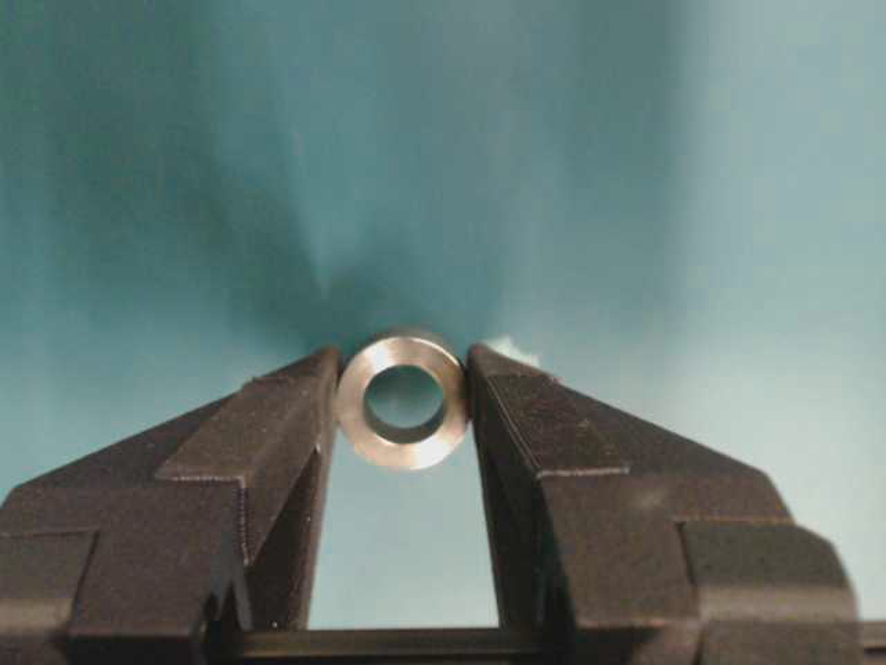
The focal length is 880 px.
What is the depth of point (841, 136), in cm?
14.7
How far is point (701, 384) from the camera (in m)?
0.159
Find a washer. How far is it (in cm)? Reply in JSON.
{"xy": [402, 446], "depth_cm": 16.5}
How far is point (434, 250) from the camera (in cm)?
15.2
